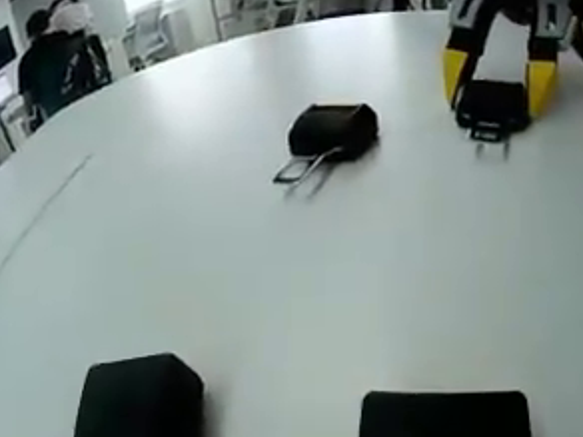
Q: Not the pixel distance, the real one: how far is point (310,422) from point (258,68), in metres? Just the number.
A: 0.439
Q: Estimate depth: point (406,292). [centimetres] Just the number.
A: 16.8
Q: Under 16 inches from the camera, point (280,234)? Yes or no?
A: Yes.
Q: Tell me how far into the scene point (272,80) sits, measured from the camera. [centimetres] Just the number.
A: 43.3
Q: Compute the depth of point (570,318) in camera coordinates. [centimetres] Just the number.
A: 13.5
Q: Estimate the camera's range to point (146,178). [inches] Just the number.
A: 12.9
